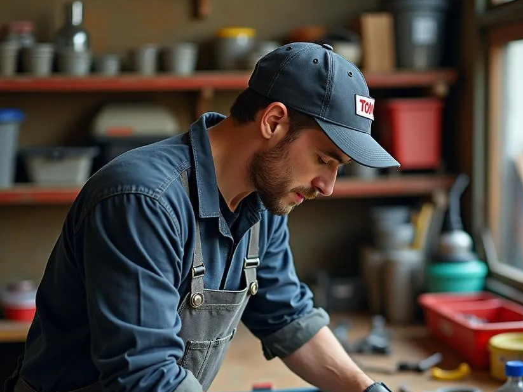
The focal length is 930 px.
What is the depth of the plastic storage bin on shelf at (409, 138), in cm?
399.2
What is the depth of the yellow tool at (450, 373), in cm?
302.0
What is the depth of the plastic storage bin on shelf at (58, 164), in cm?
381.6
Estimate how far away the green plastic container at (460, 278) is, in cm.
369.9
